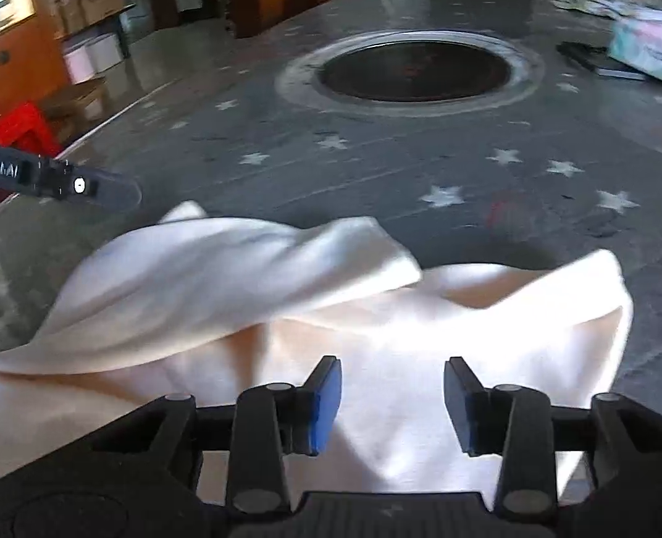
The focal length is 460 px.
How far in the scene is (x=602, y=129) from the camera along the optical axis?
34.1cm

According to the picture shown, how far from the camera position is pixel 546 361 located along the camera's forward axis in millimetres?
169

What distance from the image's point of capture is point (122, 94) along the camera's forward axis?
2754mm

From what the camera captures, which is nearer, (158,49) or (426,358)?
(426,358)

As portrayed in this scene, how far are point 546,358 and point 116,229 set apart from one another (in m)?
0.313

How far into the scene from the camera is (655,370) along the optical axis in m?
0.177

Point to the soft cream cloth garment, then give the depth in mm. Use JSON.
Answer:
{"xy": [293, 317], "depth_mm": 185}

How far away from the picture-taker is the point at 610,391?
0.175m

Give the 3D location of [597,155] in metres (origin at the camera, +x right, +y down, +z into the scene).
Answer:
(0.209, -0.090, 0.312)

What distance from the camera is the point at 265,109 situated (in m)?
0.454

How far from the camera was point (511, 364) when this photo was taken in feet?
0.560

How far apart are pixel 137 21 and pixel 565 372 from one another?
5.224 metres

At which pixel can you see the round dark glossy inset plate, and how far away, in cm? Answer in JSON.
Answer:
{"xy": [415, 70], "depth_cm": 48.9}

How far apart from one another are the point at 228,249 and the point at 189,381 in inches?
2.70

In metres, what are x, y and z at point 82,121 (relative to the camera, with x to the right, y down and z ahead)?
(-1.112, -0.624, 1.733)

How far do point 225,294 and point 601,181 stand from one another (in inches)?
10.51

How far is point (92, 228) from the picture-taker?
34.3cm

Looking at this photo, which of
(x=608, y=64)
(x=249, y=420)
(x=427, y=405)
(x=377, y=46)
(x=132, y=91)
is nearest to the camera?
(x=249, y=420)

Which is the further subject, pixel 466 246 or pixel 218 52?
pixel 218 52
